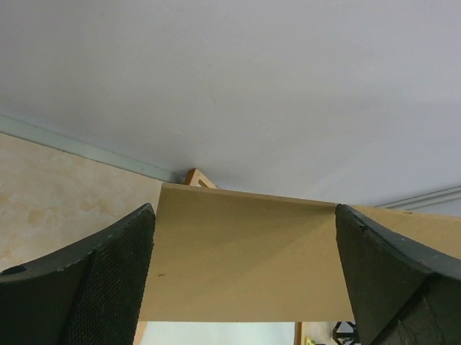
L/R offset to the board at (240, 251)	Left: 0.4 centimeters.
